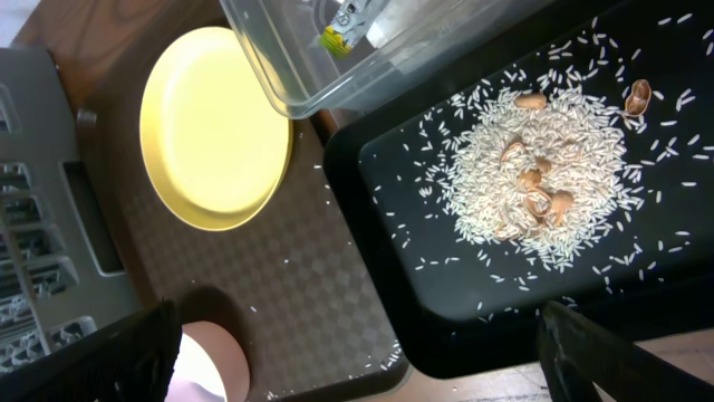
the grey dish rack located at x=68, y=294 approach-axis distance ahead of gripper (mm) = 227
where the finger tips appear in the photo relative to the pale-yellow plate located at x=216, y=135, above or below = below
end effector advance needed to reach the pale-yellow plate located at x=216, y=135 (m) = 0.272
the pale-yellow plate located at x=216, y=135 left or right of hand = left
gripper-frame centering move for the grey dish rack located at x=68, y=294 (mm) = left 300, down 175
